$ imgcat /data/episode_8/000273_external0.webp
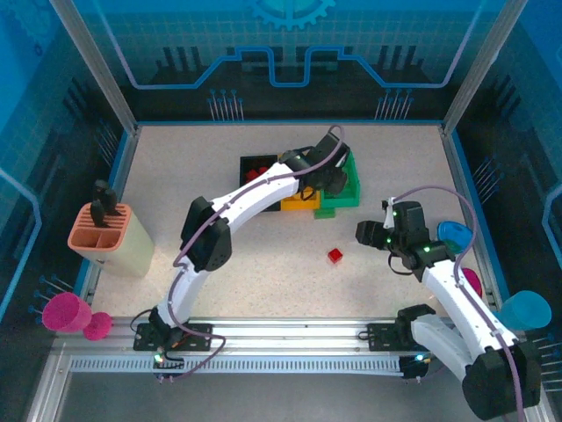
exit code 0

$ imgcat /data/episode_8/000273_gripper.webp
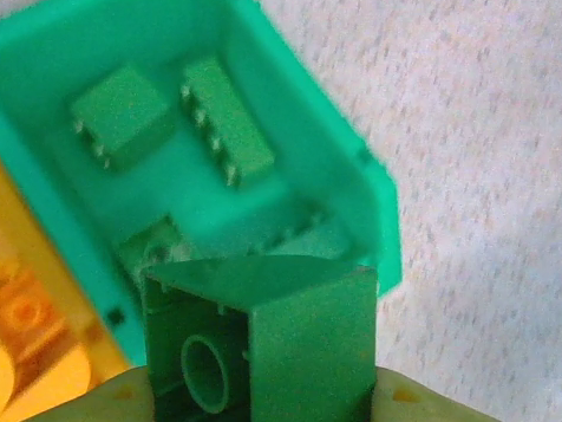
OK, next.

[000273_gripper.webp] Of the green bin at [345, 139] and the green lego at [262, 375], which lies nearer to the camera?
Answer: the green lego
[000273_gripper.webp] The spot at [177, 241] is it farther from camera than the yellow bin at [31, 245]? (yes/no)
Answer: yes
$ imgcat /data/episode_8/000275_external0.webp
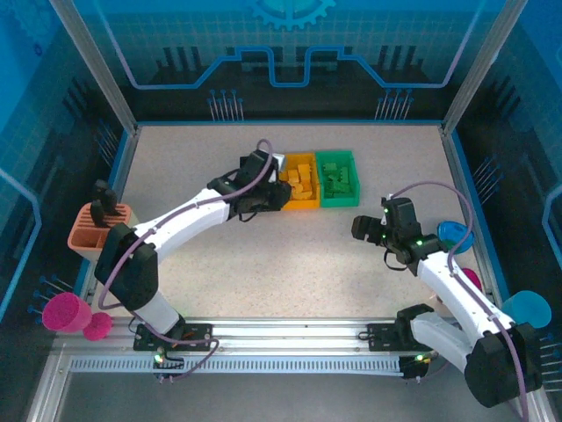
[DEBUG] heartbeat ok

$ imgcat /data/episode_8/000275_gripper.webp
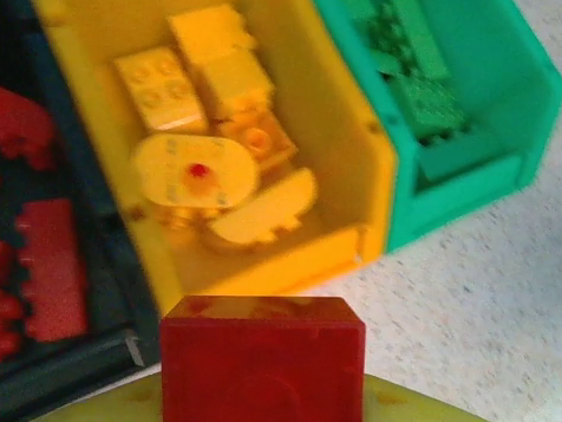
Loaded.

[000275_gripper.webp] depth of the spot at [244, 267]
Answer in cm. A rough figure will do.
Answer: 25 cm
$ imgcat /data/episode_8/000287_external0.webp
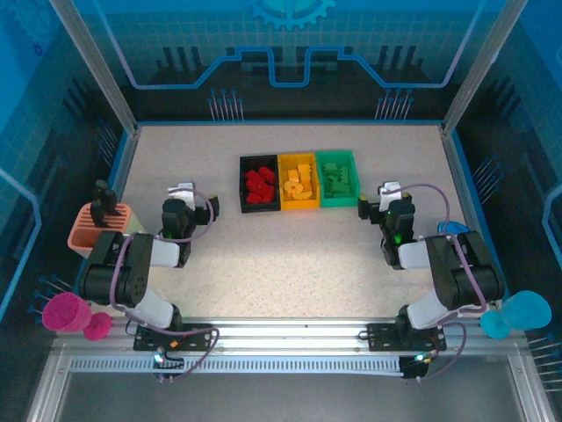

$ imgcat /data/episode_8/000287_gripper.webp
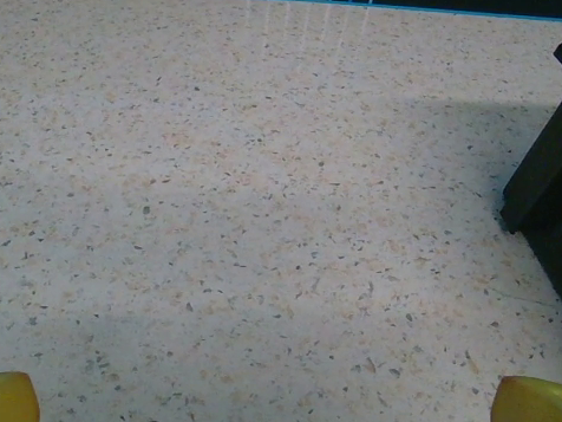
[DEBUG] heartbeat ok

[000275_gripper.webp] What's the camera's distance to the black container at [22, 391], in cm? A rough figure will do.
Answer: 17 cm
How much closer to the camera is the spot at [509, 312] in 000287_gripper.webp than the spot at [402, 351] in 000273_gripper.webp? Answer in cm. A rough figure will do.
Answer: 5 cm
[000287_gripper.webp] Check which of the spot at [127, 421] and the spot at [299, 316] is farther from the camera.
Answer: the spot at [299, 316]
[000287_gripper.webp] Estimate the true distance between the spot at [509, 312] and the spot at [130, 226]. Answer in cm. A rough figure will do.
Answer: 17 cm
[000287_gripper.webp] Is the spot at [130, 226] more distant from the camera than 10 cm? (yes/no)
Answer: yes
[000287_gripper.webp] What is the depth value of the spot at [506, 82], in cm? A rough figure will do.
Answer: 33 cm
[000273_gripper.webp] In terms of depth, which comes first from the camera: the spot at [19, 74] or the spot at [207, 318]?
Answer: the spot at [207, 318]
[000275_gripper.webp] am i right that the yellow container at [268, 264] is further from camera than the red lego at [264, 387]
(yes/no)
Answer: yes
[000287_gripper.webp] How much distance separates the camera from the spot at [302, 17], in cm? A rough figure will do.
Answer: 37 cm
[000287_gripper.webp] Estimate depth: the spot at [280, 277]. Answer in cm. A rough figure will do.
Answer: 20 cm
